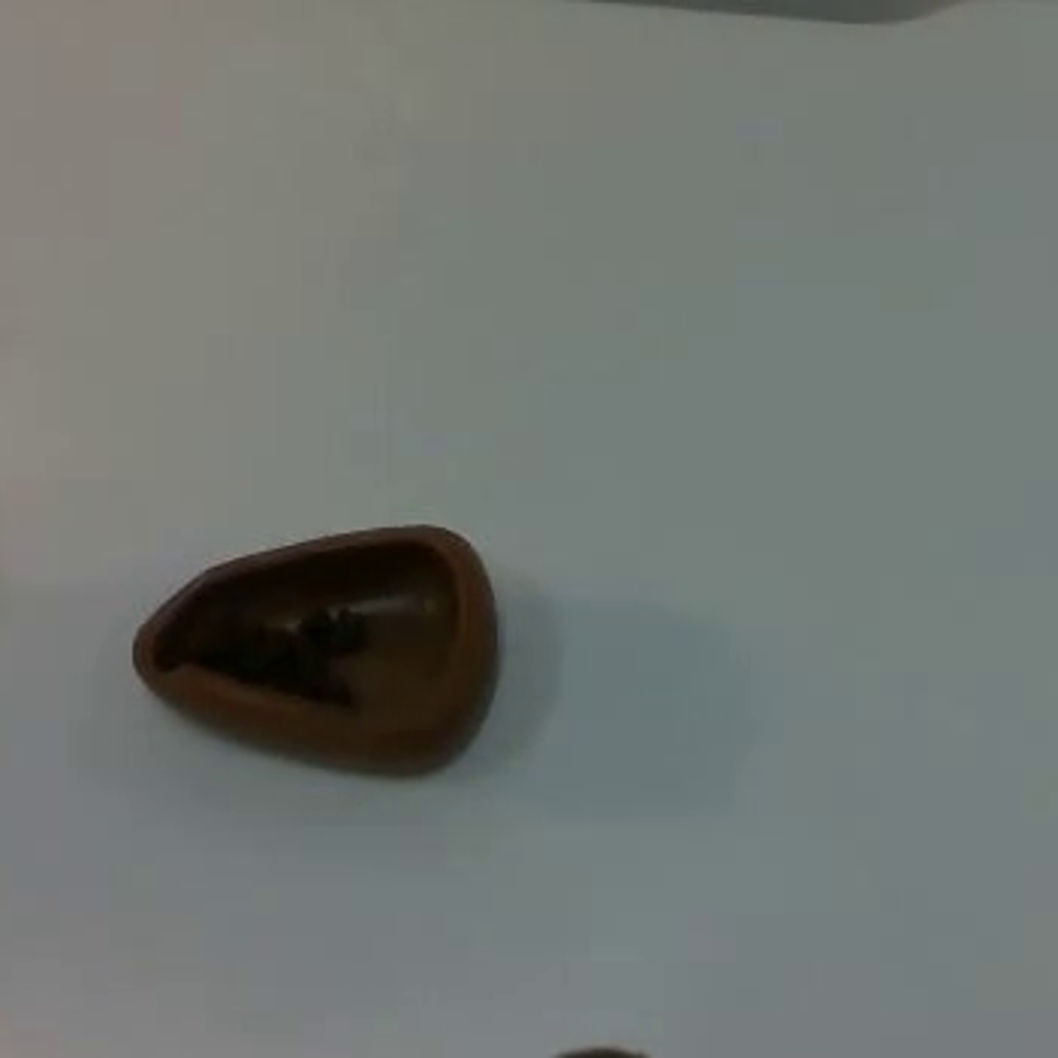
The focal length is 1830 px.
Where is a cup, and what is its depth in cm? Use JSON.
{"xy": [432, 655], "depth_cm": 50.1}
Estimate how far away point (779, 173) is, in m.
0.66
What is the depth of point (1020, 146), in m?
0.67
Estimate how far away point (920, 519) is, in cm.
54.3
